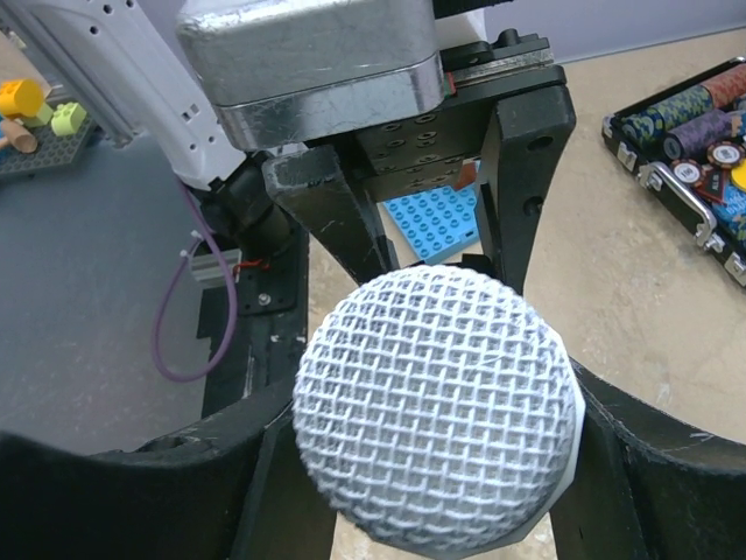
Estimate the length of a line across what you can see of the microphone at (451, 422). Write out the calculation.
Real size ≈ 5.2 cm
Endpoints: (326, 317), (550, 506)
Size in the image = √((550 - 326)² + (506 - 317)²) = 293 px
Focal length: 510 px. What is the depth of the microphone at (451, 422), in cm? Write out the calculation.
Distance from the camera = focal length · real size / size in the image = 510 · 5.2 / 293 = 9.1 cm
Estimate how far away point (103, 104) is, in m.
0.723
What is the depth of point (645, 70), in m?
0.696
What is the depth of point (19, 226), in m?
0.708
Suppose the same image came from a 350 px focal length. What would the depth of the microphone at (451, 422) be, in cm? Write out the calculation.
Distance from the camera = focal length · real size / size in the image = 350 · 5.2 / 293 = 6.2 cm
